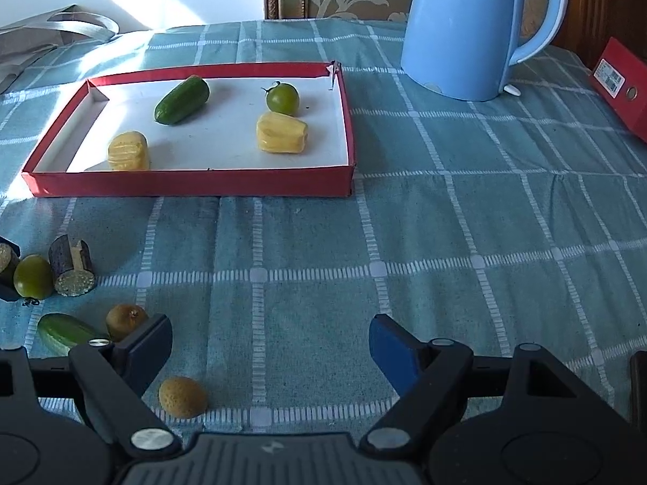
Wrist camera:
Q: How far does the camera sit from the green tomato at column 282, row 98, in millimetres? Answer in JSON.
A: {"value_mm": 405}
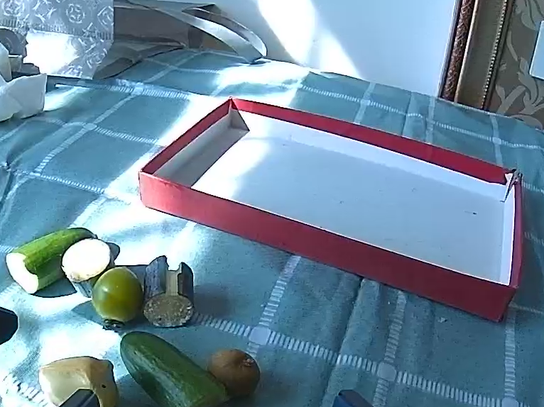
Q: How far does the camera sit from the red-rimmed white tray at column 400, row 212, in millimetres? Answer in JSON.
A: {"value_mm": 456}
